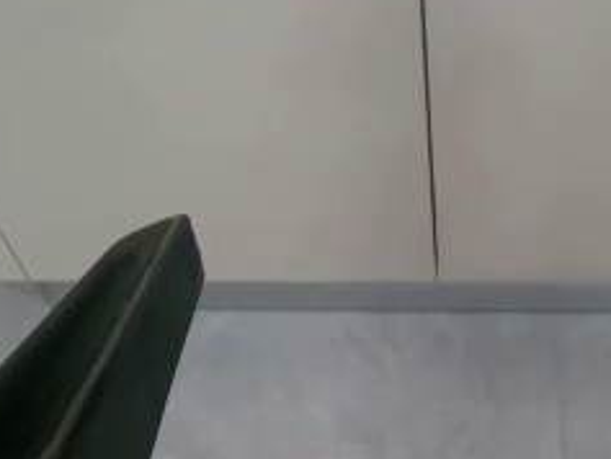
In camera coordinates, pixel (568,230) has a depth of 718 mm.
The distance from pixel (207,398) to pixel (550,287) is 377 mm.
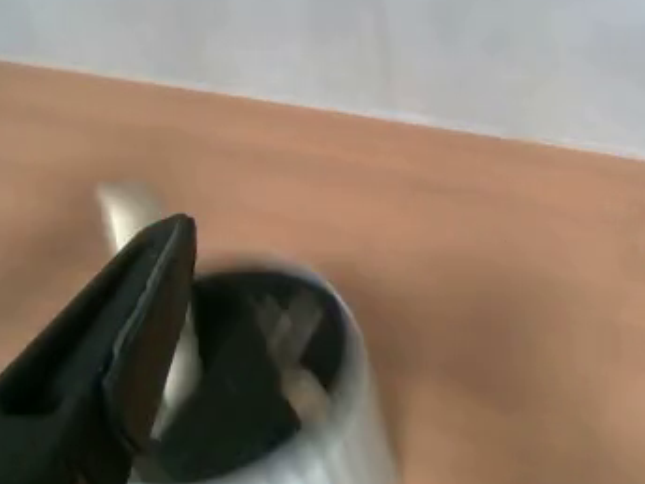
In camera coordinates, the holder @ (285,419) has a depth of 287 mm.
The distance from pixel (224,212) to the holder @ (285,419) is 433 mm.
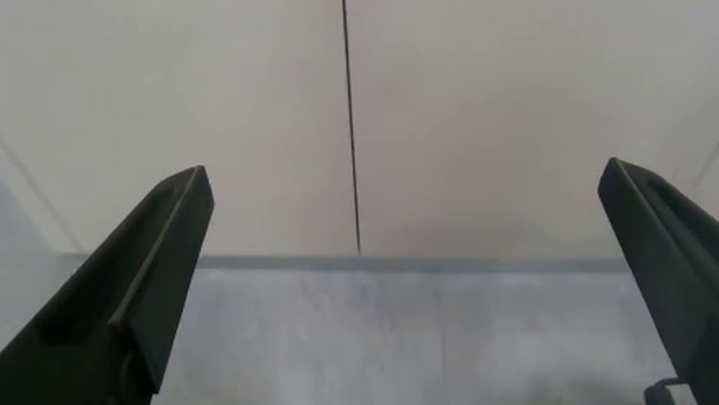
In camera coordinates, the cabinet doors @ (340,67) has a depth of 497 mm.
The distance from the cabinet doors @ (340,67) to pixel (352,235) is 275 mm.
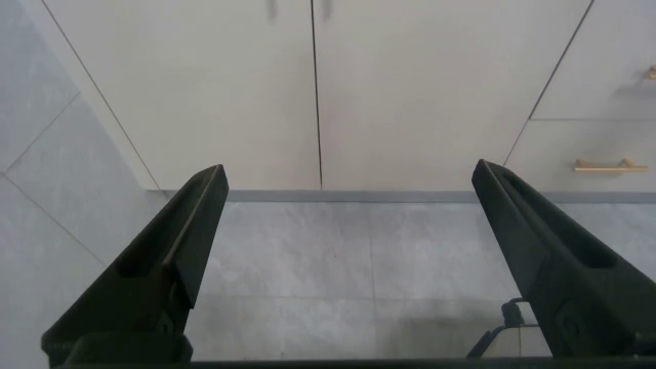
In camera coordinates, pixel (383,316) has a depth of 721 mm.
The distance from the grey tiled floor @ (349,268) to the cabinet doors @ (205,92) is 500 mm.
